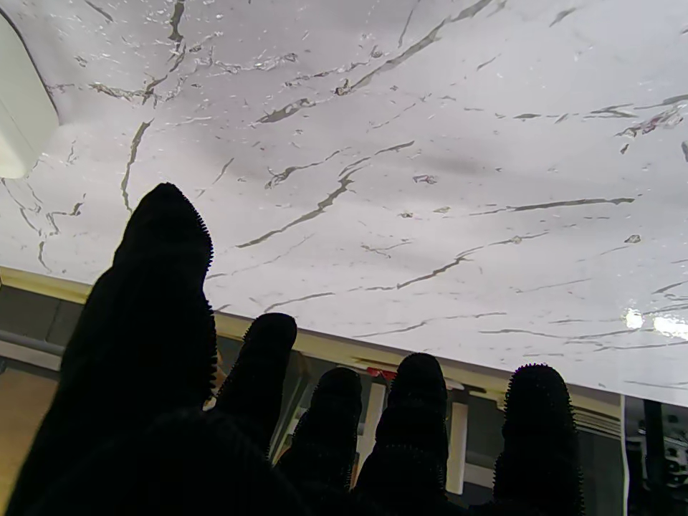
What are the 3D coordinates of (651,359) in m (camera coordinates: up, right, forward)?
(-0.070, 0.209, 0.286)

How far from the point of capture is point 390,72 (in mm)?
127

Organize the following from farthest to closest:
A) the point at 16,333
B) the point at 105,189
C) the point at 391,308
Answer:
the point at 16,333 > the point at 391,308 > the point at 105,189

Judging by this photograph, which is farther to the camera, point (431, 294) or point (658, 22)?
point (431, 294)

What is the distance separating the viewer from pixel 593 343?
0.926 feet

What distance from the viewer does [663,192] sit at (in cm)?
14.9

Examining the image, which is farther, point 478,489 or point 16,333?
point 16,333

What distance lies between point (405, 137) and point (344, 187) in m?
0.043

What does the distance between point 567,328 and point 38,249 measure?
0.492m

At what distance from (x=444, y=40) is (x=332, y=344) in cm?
58.0

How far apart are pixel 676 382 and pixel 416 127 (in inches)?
12.35

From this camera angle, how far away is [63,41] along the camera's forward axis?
13.9cm

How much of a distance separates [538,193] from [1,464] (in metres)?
0.900

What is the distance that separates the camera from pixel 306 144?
16.3 centimetres

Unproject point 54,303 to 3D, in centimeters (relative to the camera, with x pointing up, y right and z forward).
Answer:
(-9.0, -57.3, 71.9)

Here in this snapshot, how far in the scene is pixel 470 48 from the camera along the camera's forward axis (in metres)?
0.116

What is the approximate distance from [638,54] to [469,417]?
24.35 inches

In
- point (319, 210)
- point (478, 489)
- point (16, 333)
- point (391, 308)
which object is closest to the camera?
point (319, 210)

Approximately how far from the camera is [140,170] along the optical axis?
20.9 cm

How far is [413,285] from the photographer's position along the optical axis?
0.262 metres

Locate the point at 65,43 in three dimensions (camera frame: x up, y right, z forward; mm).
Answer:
(81, -105, 140)

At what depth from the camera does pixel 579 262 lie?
0.653 ft

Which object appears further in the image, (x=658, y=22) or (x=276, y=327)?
(x=276, y=327)
